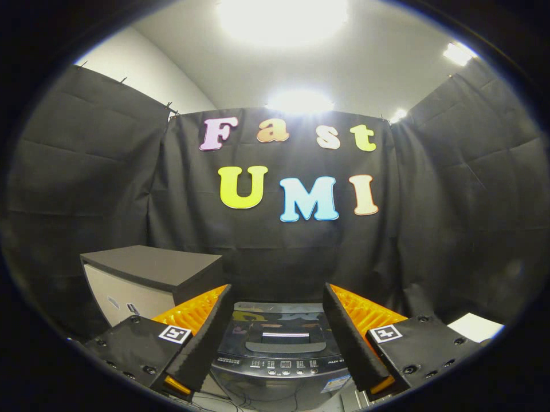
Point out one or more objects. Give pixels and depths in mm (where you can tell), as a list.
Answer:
- dark top-loading washing machine (280, 343)
- grey-topped cabinet (154, 274): 322 mm

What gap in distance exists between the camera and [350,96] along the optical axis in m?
2.172

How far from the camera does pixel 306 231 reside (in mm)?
1081

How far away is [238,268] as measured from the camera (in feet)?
3.500

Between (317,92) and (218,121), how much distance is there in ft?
5.958

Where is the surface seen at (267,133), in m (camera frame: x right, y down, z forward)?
(-0.058, -0.589, 1.240)

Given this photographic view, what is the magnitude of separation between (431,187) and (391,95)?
2.218 metres

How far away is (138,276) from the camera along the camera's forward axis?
294 millimetres

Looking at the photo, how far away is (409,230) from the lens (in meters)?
0.887

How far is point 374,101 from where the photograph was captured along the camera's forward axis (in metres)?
2.131

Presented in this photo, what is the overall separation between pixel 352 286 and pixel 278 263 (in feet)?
1.640

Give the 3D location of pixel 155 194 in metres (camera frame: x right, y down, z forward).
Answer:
(-0.778, -0.092, 1.045)

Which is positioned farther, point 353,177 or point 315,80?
point 315,80

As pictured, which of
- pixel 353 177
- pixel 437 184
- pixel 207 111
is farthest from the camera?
pixel 207 111

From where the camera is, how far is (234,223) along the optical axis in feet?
3.714

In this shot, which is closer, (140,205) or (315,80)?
(140,205)

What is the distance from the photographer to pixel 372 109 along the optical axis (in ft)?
7.610

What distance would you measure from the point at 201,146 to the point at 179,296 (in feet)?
3.883
